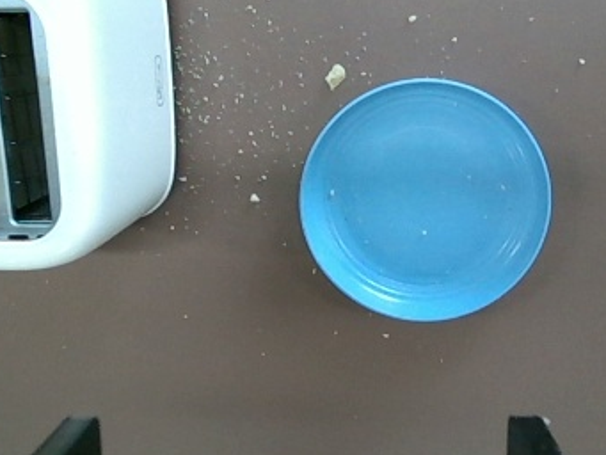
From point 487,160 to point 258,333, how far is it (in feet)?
0.811

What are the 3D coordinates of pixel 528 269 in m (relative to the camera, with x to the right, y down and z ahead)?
(0.189, 0.035, 0.570)

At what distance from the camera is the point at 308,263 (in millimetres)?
591

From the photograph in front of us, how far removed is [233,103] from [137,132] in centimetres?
10.6

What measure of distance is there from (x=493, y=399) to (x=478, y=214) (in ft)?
0.563

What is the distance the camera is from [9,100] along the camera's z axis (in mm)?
424

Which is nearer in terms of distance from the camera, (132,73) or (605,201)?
(132,73)

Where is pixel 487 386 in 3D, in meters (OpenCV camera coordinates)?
(0.162, 0.138, 0.605)

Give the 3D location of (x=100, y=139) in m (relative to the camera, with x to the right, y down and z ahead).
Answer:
(-0.123, -0.054, 0.427)

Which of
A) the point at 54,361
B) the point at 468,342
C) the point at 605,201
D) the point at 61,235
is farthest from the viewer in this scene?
the point at 54,361

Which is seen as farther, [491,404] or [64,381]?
[64,381]

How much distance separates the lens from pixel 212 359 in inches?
24.74

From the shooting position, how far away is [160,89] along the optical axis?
0.521 meters

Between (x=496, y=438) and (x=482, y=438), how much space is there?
0.013 m

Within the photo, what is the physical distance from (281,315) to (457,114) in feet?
0.751

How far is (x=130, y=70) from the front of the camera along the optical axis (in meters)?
0.463

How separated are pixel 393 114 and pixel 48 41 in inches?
10.14

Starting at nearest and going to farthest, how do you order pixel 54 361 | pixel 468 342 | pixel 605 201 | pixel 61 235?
pixel 61 235, pixel 605 201, pixel 468 342, pixel 54 361

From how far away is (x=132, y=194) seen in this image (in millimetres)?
486

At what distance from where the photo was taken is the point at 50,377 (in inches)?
25.70

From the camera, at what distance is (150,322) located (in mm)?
625

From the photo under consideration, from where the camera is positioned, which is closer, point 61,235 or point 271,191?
point 61,235

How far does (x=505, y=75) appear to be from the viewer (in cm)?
52.7
